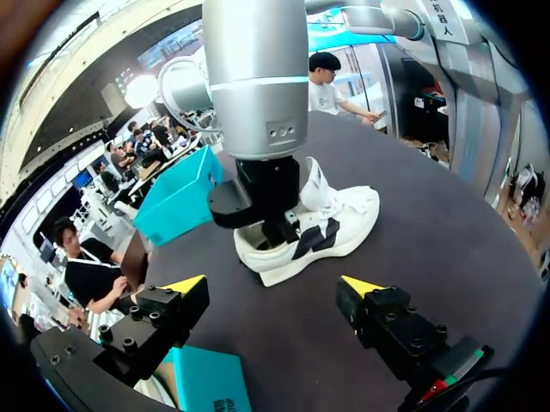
Camera-to-shoe near [331, 227] range?
(A) 40cm
(B) 28cm
B
Can you tell how far the surface at [299, 114] is from the camera?
(A) 4cm
(B) 27cm
(C) 8cm
(D) 14cm
D
Which is nearest the camera out of the surface at [343, 157] and the surface at [133, 213]?
(A) the surface at [133, 213]
(B) the surface at [343, 157]
B
I want to know how far the surface at [346, 67] is from the camera.
(A) 268cm
(B) 132cm
A
the depth at the surface at [182, 214]?
(A) 35cm
(B) 25cm
(C) 51cm
C
The surface at [346, 67] is how far from the shoe near [331, 227]?
(A) 1720cm
(B) 409cm
(C) 839cm
B
The surface at [377, 301] is how far from the camera?
(A) 6cm
(B) 4cm
A
